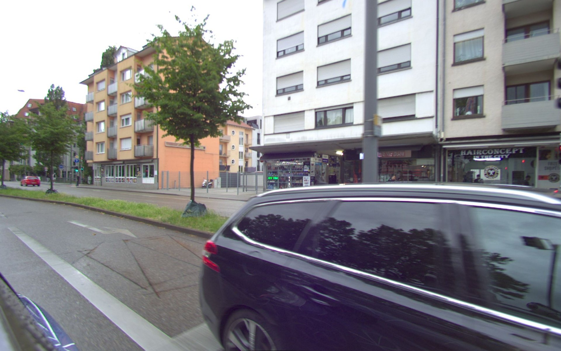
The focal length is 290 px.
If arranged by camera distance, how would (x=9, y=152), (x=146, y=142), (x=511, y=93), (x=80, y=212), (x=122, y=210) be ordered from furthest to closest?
(x=146, y=142) > (x=9, y=152) > (x=511, y=93) > (x=80, y=212) > (x=122, y=210)

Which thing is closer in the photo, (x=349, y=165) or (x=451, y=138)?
(x=451, y=138)

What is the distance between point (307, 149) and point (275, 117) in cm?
428

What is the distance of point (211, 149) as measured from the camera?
1595 inches

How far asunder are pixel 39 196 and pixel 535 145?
28477 mm

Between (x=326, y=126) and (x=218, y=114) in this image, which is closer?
(x=218, y=114)

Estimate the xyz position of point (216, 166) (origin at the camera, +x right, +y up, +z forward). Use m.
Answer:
(-8.43, 1.13, 41.29)

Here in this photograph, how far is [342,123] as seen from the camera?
64.9 ft

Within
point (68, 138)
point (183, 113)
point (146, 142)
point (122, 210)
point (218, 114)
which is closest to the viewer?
point (183, 113)

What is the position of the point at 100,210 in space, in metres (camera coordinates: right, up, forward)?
(-7.57, -1.48, 12.53)

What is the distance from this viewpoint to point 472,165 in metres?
25.3

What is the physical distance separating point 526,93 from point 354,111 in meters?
8.67

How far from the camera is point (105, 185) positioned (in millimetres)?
43108

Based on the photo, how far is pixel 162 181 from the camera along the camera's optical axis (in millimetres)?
34482

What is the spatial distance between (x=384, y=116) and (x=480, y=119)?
492cm

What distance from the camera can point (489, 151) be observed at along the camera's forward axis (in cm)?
1487

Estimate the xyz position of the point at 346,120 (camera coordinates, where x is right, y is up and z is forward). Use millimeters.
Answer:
(4769, 3580, 19906)

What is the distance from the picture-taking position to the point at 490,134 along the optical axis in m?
14.9

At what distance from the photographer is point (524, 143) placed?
1371 centimetres

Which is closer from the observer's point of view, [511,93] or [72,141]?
[511,93]

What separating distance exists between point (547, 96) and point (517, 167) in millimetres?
8278

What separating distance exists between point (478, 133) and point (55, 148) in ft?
82.1

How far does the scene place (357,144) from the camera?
722 inches
